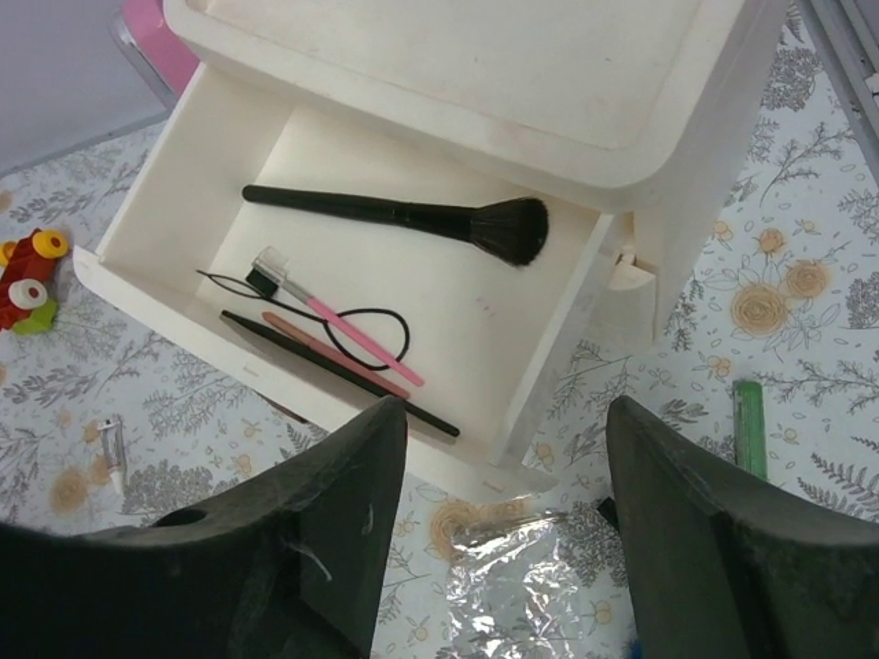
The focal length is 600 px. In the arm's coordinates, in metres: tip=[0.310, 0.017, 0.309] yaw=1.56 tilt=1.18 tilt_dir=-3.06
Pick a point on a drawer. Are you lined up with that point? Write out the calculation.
Drawer: at (496, 316)
Spot straight below the gripper: (603, 478)
Offset right in the image ≈ -0.038 m
Offset up in the image ≈ 0.075 m
Image right, in the arm's axes = (cos(yaw), sin(yaw)) = (cos(1.56), sin(1.56)) = (0.011, 1.000)
Image up, in the arm's axes = (-sin(yaw), cos(yaw)) = (-1.000, 0.011)
Move = offset right × image right + offset up × image up = -0.038 × (0.011, 1.000) + 0.075 × (-1.000, 0.011) = (-0.075, -0.037) m
Goal = tip + move = (0.310, 0.017) + (-0.075, -0.037) = (0.235, -0.020) m
Distance to move = √((-0.075)² + (-0.037)²) = 0.084 m
Lined up (within 0.02 m)? 0.084 ≥ 0.02, so no
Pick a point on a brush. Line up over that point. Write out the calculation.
Brush: at (500, 227)
Spot straight below the gripper: (603, 478)
Offset right in the image ≈ -0.031 m
Offset up in the image ≈ 0.116 m
Image right, in the arm's axes = (cos(yaw), sin(yaw)) = (cos(1.56), sin(1.56)) = (0.011, 1.000)
Image up, in the arm's axes = (-sin(yaw), cos(yaw)) = (-1.000, 0.011)
Move = offset right × image right + offset up × image up = -0.031 × (0.011, 1.000) + 0.116 × (-1.000, 0.011) = (-0.116, -0.030) m
Goal = tip + move = (0.310, 0.017) + (-0.116, -0.030) = (0.194, -0.013) m
Distance to move = √((-0.116)² + (-0.030)²) = 0.120 m
Lined up to begin with (within 0.02 m)? 0.120 ≥ 0.02, so no
